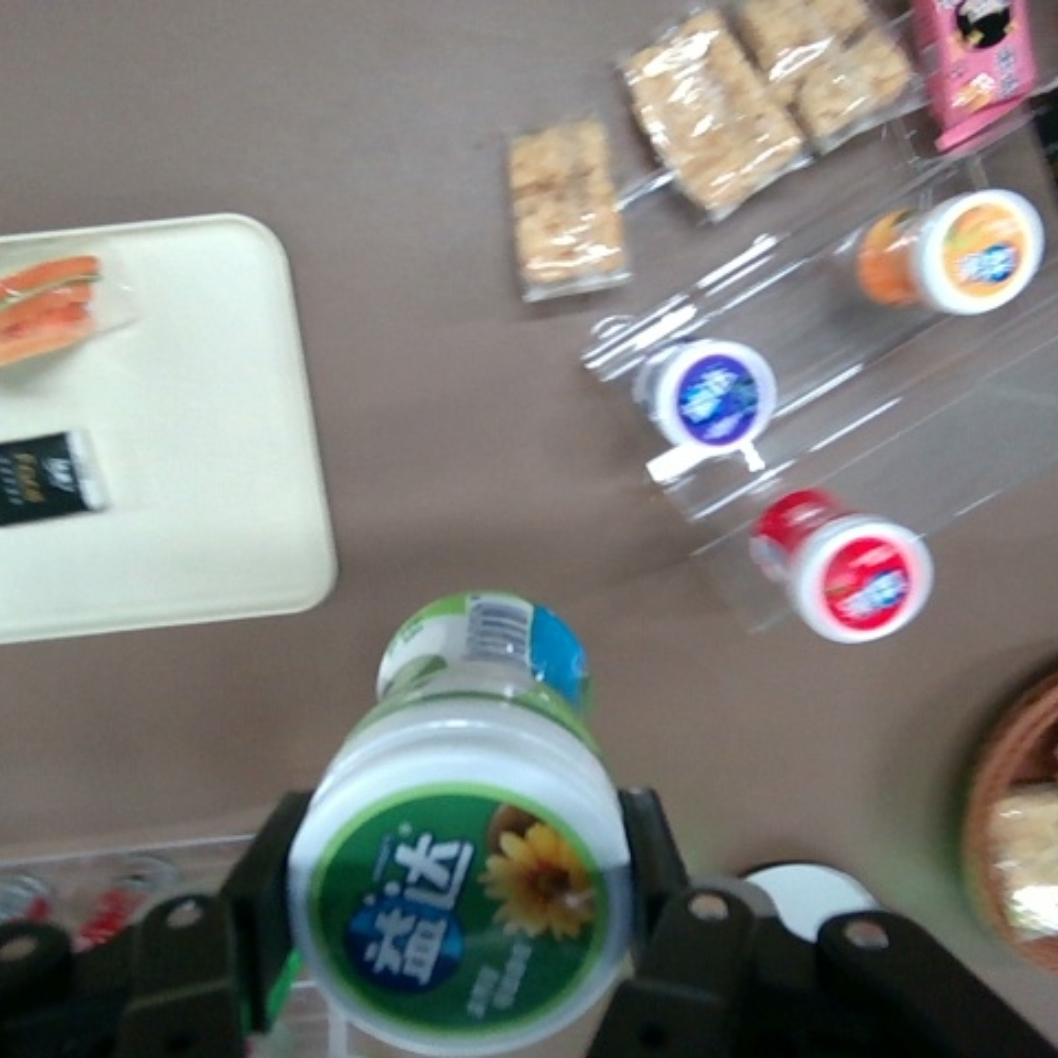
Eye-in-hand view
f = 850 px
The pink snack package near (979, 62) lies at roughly 47.2 centimeters from the camera.
